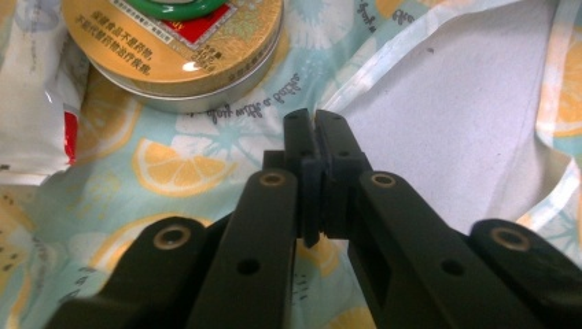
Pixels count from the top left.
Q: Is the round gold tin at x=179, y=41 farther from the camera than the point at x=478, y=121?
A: no
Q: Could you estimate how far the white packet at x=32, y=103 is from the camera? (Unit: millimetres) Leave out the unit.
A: 91
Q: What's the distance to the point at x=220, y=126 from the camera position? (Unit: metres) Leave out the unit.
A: 0.111
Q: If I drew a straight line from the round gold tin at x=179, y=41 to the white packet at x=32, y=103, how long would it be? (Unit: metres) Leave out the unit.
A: 0.049
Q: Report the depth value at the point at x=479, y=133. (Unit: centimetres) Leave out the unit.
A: 11.7
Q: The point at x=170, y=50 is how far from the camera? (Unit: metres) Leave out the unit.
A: 0.091
